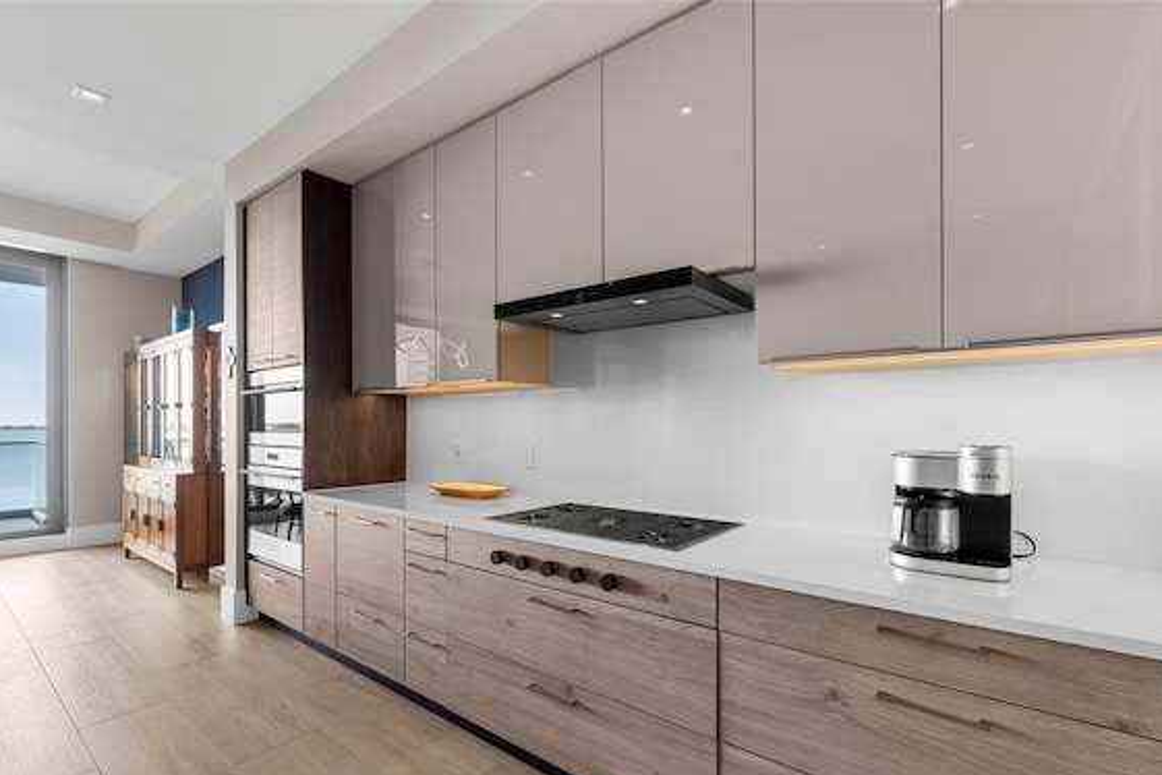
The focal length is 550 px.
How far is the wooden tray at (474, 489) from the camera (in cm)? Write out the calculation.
Edges: (430, 486), (506, 494)
Actual size: about 36.6 cm
Size in pixels = sqrt((506 - 430)^2 + (494 - 486)^2) = 76 px
Distance = focal length * actual size / size in pixels = 550 * 36.6 / 76 = 264.9 cm
